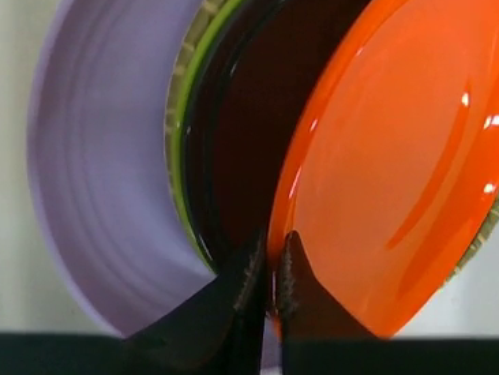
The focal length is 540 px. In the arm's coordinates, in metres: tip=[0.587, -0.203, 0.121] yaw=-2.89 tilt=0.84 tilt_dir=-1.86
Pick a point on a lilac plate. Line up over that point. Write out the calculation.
Lilac plate: at (127, 261)
Where the gripper would land: (217, 205)
Offset right in the picture: about -0.028 m
Offset up in the picture: about -0.021 m
Picture right, in the arm's axes = (cos(yaw), sin(yaw)) = (cos(-2.89), sin(-2.89)) = (-0.969, -0.249)
Picture up, in the arm's axes = (-sin(yaw), cos(yaw)) = (0.249, -0.969)
Move = offset right * picture right + offset up * picture up = -0.028 * (-0.969, -0.249) + (-0.021) * (0.249, -0.969) = (0.022, 0.027) m
New position = tip + move = (0.587, -0.203) + (0.022, 0.027) = (0.609, -0.176) m
Length of the move = sqrt(0.022^2 + 0.027^2) = 0.035 m
Already lined up (within 0.02 m)? 0.035 >= 0.02, so no
